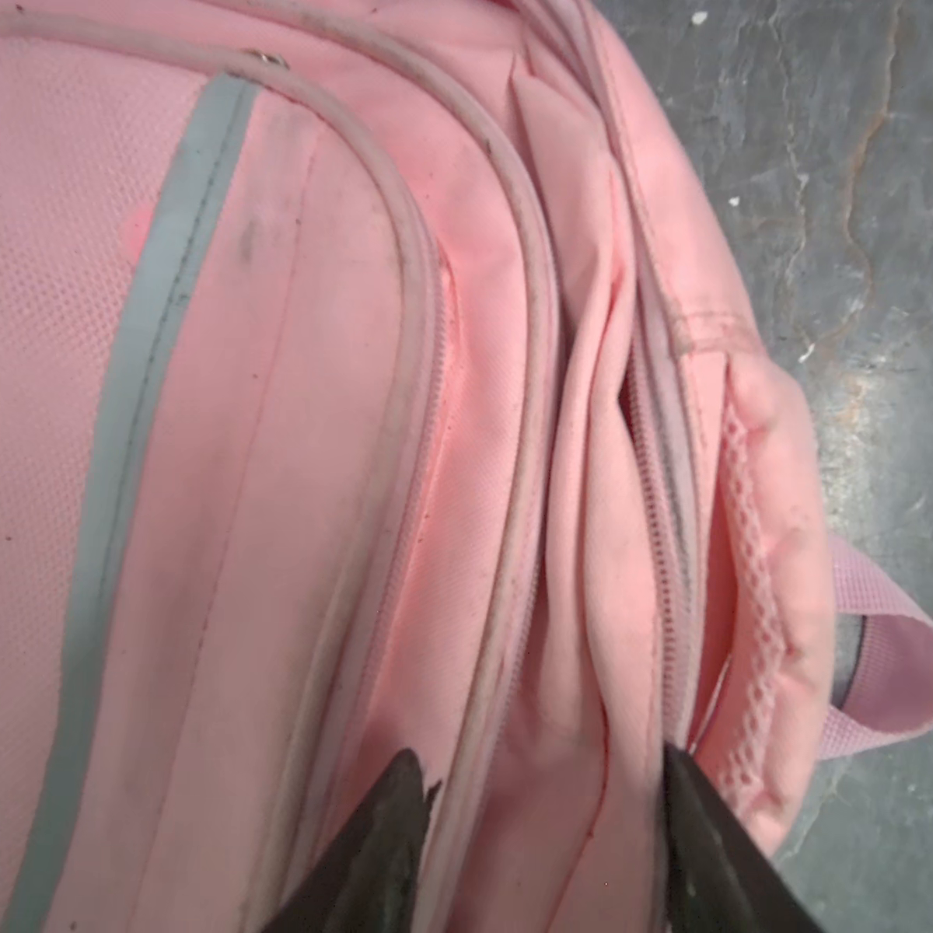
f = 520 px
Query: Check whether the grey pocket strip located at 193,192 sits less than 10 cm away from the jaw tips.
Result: no
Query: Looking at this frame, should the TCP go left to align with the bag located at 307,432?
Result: yes
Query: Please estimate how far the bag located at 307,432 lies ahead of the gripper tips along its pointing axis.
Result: 1.6 in
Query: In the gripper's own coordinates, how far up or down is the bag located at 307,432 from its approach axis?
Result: 1.8 in up
